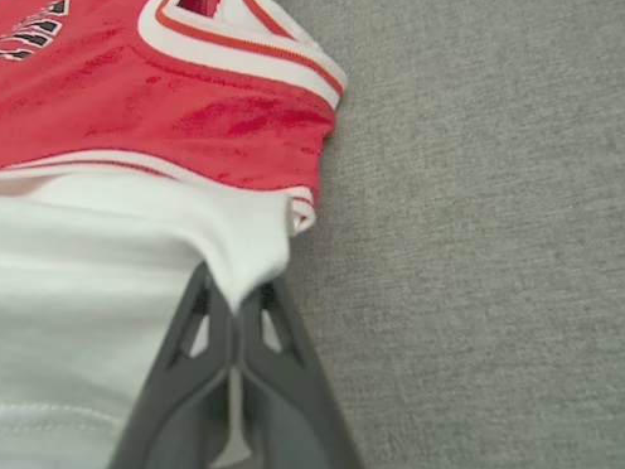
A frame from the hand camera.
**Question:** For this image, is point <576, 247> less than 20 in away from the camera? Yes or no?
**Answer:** Yes

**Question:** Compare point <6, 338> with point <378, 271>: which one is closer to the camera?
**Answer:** Point <6, 338>

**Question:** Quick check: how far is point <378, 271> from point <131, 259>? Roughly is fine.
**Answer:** ~3 in

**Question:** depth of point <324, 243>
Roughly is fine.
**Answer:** ~7 in

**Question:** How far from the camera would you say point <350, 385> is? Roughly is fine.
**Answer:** ~6 in

